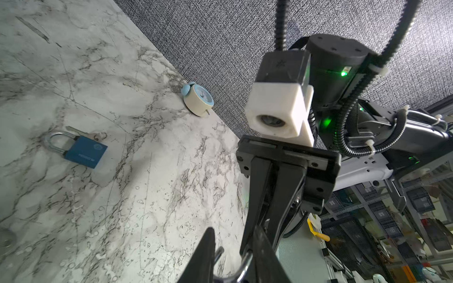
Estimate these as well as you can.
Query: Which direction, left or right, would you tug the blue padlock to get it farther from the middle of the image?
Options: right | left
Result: left
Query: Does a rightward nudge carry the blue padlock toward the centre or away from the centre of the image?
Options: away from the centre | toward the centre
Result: toward the centre
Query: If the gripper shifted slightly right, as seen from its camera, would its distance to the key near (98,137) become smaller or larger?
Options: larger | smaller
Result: larger
